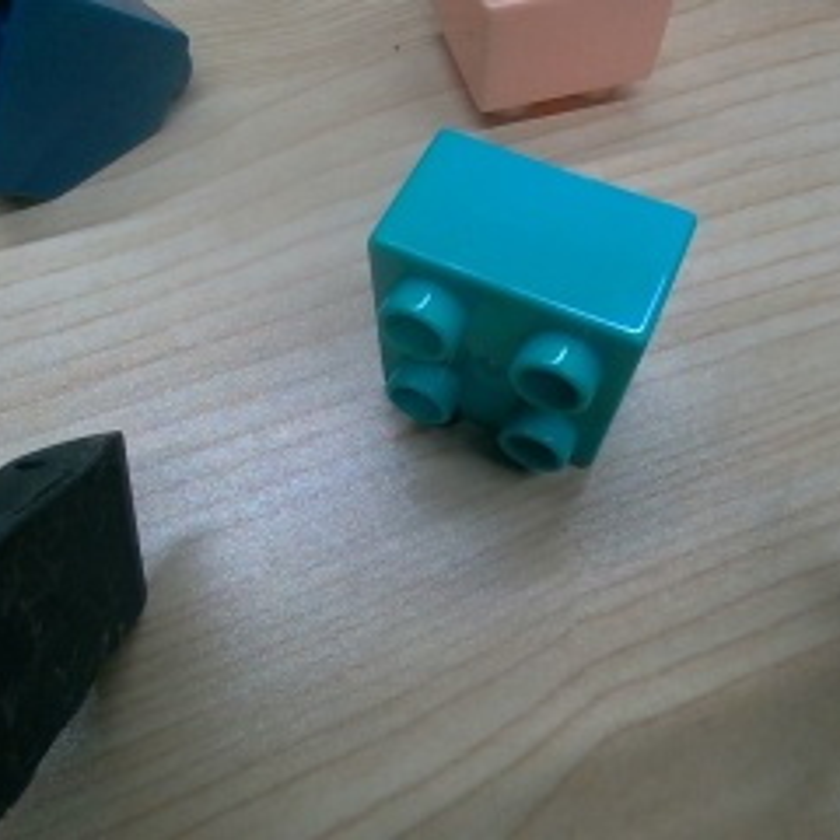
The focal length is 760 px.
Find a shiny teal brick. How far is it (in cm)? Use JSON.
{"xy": [526, 257], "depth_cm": 8.2}
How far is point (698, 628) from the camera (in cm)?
9.5
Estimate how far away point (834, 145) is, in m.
0.132
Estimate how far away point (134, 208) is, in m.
0.126
